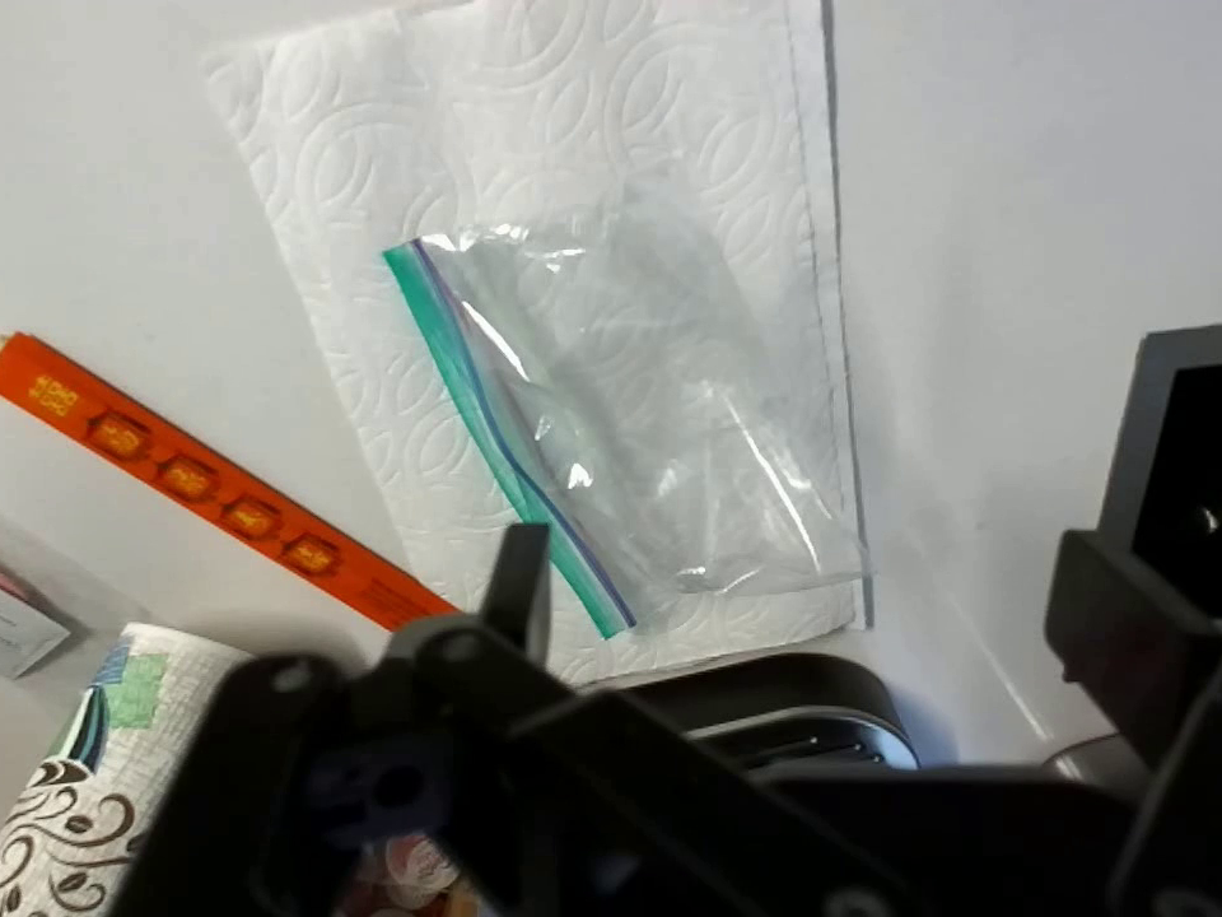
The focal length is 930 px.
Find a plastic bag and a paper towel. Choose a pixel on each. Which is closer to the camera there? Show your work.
Plastic bag: pixel (584, 320), depth ≈ 33.4 cm
Paper towel: pixel (427, 119), depth ≈ 29.4 cm
Depths: 29.4 < 33.4
Answer: paper towel
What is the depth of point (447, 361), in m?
0.33
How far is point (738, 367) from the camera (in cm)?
35.1
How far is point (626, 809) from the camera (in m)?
0.08
